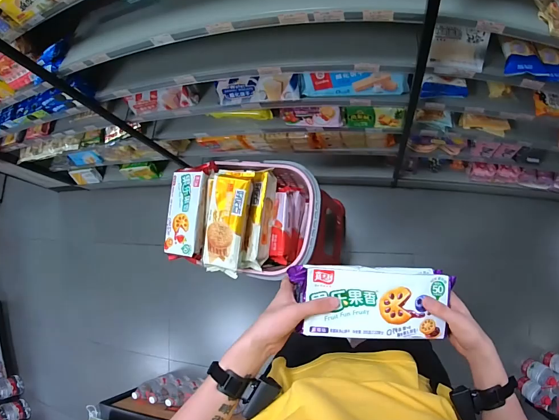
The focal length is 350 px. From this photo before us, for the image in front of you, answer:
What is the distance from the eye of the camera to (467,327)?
0.441 meters

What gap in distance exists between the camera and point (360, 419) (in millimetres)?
335

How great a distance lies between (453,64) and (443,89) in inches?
6.07

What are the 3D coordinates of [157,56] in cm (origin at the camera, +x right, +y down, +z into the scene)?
(-35.0, -43.4, 87.4)

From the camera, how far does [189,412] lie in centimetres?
42.7

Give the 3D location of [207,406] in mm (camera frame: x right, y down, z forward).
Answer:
(-108, 273, 431)

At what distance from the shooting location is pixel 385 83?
2.771 ft

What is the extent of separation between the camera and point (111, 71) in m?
0.900

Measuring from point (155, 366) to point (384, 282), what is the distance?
1.626 meters

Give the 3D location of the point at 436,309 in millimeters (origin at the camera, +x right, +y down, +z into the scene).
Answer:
(228, 142, 458)

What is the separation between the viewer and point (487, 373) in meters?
0.419

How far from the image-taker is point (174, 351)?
1689 mm

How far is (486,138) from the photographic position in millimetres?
1020

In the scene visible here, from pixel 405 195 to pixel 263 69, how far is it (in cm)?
105.6

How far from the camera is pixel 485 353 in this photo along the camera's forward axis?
42.8cm

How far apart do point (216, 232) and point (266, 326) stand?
442mm

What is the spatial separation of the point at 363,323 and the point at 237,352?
0.615 ft

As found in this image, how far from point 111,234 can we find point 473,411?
2034 mm
